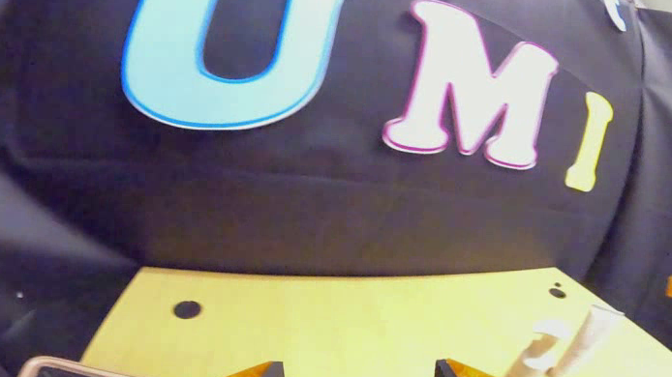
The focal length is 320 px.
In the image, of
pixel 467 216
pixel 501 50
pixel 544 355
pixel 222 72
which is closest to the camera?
pixel 544 355

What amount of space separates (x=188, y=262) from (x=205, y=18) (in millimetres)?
491

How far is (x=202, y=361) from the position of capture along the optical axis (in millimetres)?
357

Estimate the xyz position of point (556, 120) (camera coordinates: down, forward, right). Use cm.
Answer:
(-19.6, 56.8, 48.8)

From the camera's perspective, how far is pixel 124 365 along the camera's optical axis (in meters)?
0.301

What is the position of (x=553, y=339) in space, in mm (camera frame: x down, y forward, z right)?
(180, 240, 234)

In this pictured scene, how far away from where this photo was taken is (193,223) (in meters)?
0.512

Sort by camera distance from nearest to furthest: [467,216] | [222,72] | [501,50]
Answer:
[222,72], [501,50], [467,216]

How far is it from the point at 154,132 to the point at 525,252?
2.846ft

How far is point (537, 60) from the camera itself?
0.496m

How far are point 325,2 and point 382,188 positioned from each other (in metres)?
0.365

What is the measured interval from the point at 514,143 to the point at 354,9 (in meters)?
0.411

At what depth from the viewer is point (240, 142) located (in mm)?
459

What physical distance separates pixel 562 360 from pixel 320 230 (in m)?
0.504

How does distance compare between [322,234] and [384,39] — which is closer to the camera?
[384,39]

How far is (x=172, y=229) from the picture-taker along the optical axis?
1.676ft

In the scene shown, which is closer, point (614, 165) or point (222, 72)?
point (222, 72)

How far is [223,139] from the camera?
451mm

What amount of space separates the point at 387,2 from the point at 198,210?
0.498 metres

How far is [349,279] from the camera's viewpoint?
632mm

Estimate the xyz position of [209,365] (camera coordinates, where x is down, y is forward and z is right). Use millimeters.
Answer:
(274, 350, -189)

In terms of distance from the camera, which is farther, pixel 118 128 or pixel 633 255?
pixel 633 255

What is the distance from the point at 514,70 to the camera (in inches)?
19.20
